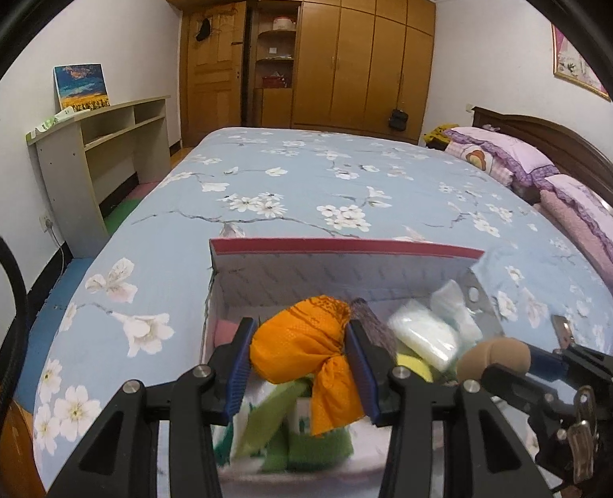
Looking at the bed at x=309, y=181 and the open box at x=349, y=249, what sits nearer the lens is the open box.
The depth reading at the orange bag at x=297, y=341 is 0.100 m.
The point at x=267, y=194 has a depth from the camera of 0.467 m.
